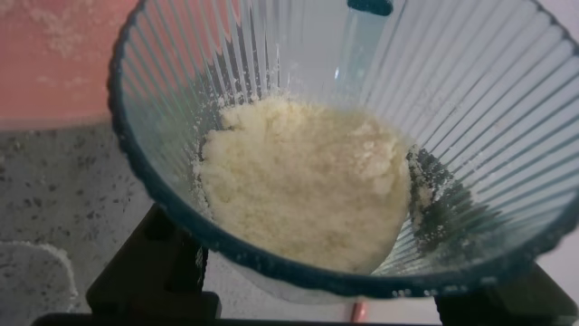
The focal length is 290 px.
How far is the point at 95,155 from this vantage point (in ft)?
0.479

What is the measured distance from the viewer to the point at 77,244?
144 millimetres

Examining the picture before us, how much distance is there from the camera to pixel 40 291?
5.17 inches

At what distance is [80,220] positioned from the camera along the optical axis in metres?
0.144

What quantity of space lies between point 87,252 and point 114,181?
0.124 feet

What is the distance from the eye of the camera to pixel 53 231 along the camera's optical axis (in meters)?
0.133

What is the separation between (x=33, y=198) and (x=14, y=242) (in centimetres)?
1.8

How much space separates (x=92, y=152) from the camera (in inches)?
5.71

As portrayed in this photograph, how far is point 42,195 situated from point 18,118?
0.110ft

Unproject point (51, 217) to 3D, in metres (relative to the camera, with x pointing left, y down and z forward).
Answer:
(0.107, 0.023, 0.131)

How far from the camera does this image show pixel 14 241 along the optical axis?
4.73 inches

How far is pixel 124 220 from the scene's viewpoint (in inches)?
6.51

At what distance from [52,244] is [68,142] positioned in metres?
0.047

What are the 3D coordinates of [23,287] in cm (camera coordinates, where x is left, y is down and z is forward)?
(11.4, 5.2, 12.5)

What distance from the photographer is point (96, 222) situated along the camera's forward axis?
0.151 metres

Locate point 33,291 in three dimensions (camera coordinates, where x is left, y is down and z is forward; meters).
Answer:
(0.113, 0.055, 0.129)
